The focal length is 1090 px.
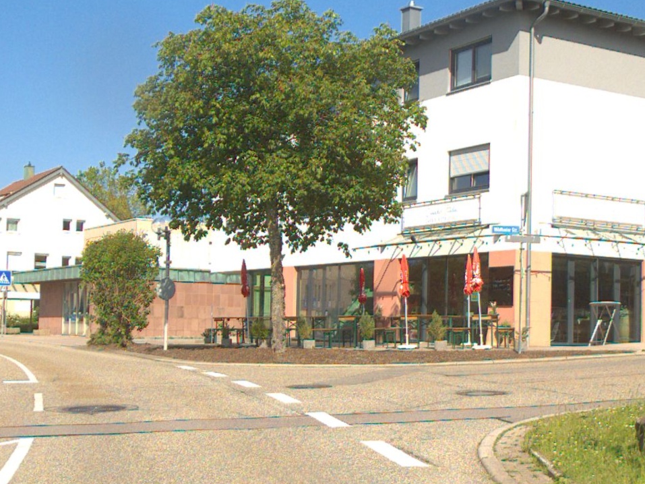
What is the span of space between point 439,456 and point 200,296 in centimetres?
4600

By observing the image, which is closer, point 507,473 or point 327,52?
point 507,473

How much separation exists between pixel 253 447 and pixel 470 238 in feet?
66.3

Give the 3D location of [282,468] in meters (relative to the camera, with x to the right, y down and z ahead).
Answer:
(-0.37, 1.98, 9.94)

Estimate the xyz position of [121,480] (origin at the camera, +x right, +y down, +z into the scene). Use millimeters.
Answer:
(-1721, 1950, 9238)

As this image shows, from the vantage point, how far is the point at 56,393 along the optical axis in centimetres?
1849

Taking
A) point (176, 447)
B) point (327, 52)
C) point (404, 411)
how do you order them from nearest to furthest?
1. point (176, 447)
2. point (404, 411)
3. point (327, 52)

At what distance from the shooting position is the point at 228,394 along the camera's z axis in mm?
17803

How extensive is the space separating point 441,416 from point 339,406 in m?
1.79

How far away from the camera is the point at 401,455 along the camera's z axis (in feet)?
35.1

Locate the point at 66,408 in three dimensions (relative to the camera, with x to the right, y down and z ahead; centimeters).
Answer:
(-374, 231, 1578)

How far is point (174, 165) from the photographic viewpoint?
83.4 ft

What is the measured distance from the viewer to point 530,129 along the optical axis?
29.5 m

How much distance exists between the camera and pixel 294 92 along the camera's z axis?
2461cm

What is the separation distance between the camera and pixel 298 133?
26179mm

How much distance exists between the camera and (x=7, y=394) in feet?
59.3

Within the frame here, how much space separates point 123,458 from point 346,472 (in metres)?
2.36

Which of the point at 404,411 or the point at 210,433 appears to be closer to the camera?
the point at 210,433

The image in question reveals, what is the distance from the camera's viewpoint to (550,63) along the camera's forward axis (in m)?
30.1

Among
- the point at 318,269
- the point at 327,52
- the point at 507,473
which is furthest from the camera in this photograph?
the point at 318,269

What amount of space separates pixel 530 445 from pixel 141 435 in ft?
14.7

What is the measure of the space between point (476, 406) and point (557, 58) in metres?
17.0

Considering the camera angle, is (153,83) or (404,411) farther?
(153,83)
